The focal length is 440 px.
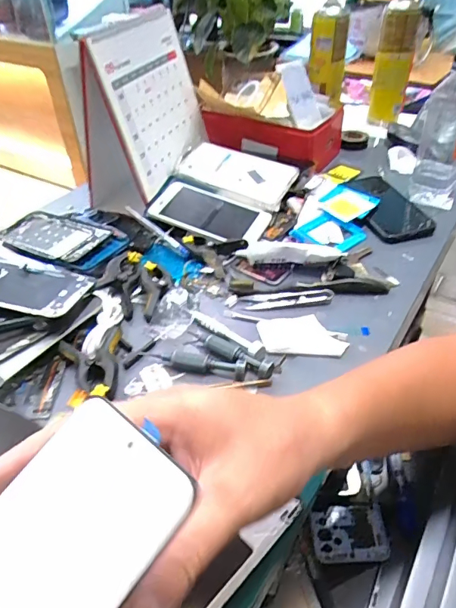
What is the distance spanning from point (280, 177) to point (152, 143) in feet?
0.622

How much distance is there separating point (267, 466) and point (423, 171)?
59.9cm

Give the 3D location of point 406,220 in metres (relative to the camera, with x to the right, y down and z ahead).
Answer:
(0.248, -0.116, 0.611)

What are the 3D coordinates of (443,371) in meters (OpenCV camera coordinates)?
(0.167, 0.053, 0.340)

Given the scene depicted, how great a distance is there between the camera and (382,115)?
911 millimetres

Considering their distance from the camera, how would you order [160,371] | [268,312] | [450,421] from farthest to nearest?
[268,312] → [160,371] → [450,421]

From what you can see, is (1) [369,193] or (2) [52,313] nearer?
(2) [52,313]

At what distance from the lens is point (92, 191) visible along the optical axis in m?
0.667

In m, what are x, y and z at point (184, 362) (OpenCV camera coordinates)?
(-0.042, 0.057, 0.432)

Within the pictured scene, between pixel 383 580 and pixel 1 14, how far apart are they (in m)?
2.728

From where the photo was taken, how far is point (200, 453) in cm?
20.4

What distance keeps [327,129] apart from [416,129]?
0.179 m

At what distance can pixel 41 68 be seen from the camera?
2.244m

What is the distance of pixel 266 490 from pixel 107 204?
21.94 inches

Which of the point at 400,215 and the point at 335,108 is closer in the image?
the point at 400,215

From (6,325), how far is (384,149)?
2.218ft

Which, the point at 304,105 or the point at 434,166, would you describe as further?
the point at 304,105

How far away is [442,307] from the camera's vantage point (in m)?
1.520

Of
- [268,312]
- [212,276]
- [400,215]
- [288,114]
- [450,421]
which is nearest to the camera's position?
[450,421]

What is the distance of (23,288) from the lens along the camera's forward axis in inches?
18.66

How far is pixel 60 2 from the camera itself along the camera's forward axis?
215.3 cm

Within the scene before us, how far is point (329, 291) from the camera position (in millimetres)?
506

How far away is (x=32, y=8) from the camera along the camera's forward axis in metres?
2.065
